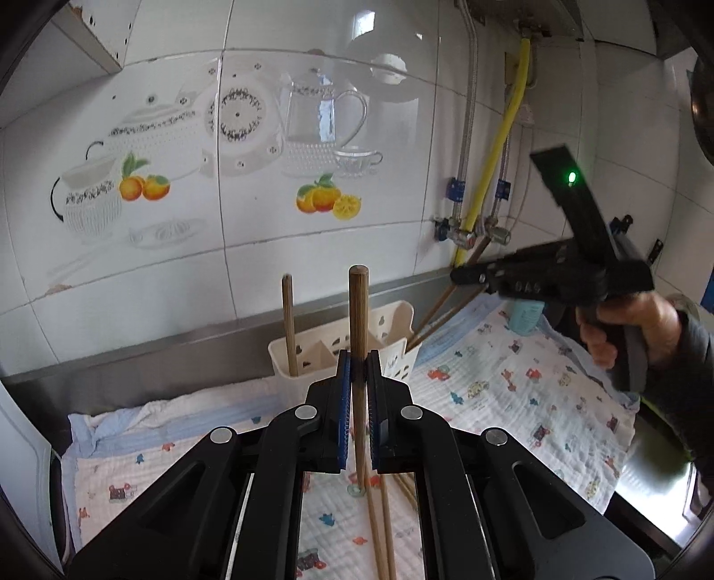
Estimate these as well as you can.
Input: Please report the distance between the lens and pixel x=464, y=350. Roughly is fine. Don't use digits.
Output: Fifty-one centimetres.
Input: Depth ordering question: pixel x=570, y=288 in front of pixel x=292, y=366 relative to the camera?
Output: Yes.
Input: For pixel x=517, y=141 and pixel x=161, y=263, how much farther from the camera is the first? Roughly is fine. Don't use digits.
Output: Twenty-five centimetres.
